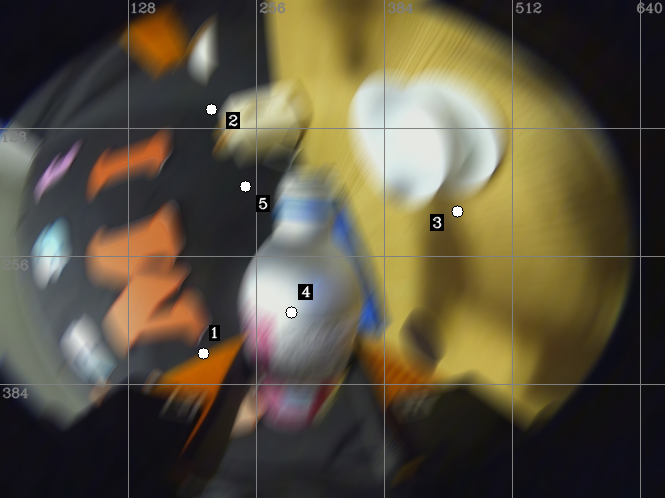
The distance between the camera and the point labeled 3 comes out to 16.4 cm.
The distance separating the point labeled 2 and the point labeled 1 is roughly 73.2 cm.
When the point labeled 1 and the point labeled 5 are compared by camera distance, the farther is the point labeled 5.
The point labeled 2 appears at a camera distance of 42.1 cm.
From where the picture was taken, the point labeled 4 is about 8.3 cm away.
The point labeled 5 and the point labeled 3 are 51.8 cm apart.
